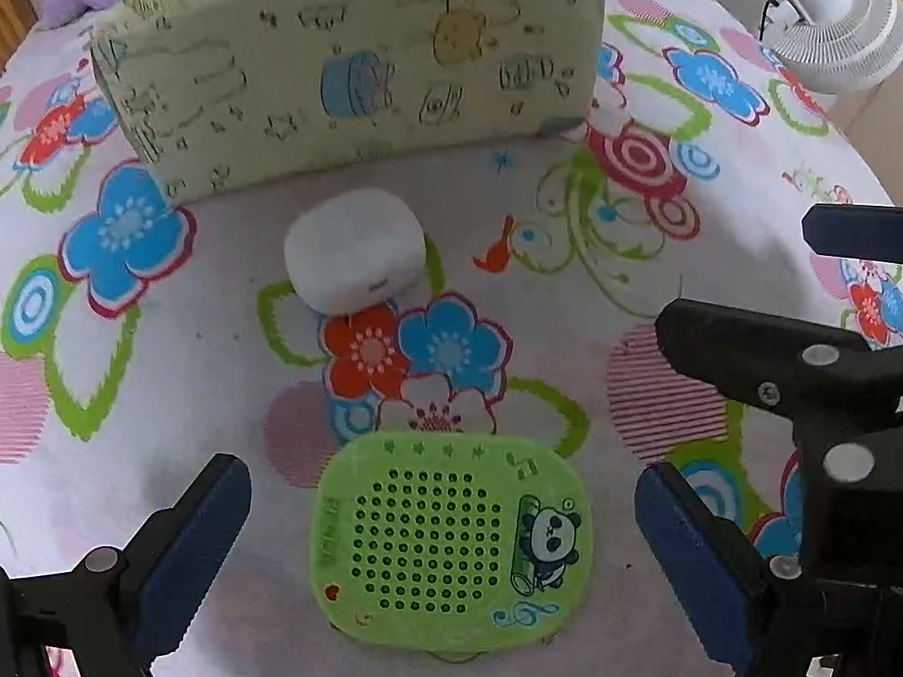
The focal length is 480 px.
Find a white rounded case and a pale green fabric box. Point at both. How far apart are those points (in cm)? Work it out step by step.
White rounded case: pixel (355, 253), depth ≈ 16.9 cm
Pale green fabric box: pixel (355, 51), depth ≈ 15.1 cm
Difference in the image plane ≈ 7.3 cm
Depth difference = 16.9 - 15.1 = 1.8 cm
Straight-line distance = √(difference in the image plane² + depth difference²) = √(7.3² + 1.8²) = 7.5 cm
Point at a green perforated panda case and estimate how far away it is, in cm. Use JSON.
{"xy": [453, 541], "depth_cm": 13.9}
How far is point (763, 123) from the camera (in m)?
0.250
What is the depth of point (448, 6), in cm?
14.2
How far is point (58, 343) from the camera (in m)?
0.170
